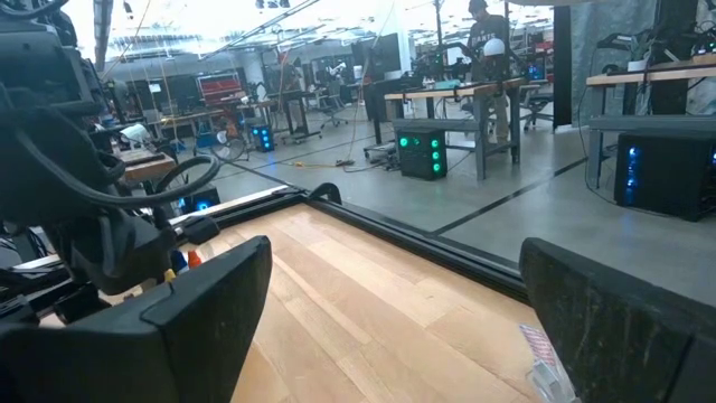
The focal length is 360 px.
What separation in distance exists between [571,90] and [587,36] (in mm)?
530

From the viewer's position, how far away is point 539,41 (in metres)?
4.13

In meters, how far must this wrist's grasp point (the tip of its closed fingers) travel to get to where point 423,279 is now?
0.35

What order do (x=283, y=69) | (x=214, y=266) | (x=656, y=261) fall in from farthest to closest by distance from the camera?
1. (x=283, y=69)
2. (x=656, y=261)
3. (x=214, y=266)

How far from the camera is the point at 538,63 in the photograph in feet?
13.62

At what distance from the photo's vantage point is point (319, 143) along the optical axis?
475.4 centimetres

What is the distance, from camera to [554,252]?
9.2 cm

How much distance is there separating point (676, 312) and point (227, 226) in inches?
29.93

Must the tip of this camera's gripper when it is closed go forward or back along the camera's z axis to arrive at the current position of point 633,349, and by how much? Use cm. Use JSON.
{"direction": "back", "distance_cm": 4.2}

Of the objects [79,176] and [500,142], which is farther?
[500,142]

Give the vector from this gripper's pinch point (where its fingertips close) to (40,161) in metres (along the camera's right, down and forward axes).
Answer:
(-0.193, -0.042, 0.097)

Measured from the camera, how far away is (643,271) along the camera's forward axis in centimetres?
164.9

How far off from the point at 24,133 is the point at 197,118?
4.66 metres

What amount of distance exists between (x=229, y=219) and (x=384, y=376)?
541 mm

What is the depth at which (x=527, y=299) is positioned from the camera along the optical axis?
14.31 inches

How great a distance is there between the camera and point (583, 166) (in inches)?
121.80

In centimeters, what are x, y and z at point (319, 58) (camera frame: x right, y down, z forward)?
(-51.6, -191.3, 480.0)

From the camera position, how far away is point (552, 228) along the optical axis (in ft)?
7.08

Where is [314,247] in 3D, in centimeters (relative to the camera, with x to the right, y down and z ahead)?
(-7.0, 7.2, 58.3)

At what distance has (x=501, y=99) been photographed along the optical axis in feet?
11.18

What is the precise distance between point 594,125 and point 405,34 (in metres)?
2.62

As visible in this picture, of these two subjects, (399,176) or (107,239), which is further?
(399,176)

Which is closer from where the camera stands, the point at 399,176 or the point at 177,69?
the point at 399,176

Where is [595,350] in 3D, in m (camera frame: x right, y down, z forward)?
(0.051, 0.031, 0.077)

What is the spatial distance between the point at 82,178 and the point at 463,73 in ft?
10.81

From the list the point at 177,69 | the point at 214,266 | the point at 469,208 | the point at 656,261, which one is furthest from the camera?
the point at 177,69

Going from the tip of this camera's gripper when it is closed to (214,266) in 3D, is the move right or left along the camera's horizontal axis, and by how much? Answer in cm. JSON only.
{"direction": "left", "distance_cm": 4.4}
